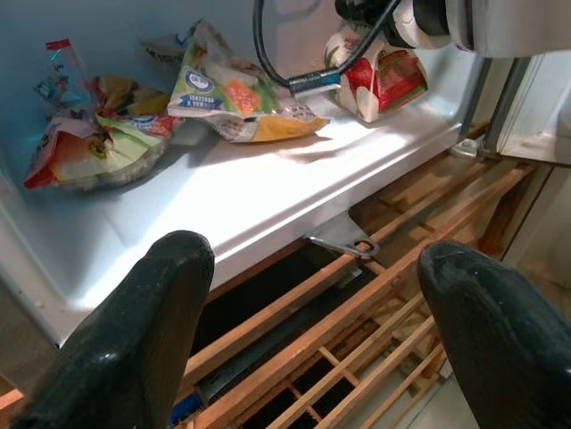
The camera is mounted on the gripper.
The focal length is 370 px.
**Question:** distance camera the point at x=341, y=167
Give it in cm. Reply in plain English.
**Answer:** The distance between the lens and the point at x=341, y=167 is 28.5 centimetres.

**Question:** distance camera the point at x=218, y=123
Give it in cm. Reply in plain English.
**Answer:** The distance between the lens and the point at x=218, y=123 is 26.4 centimetres.

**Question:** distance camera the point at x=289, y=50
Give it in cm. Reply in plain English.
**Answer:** The distance between the lens and the point at x=289, y=50 is 41.3 centimetres.

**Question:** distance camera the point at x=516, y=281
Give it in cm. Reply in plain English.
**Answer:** The distance between the lens and the point at x=516, y=281 is 6.8 centimetres.

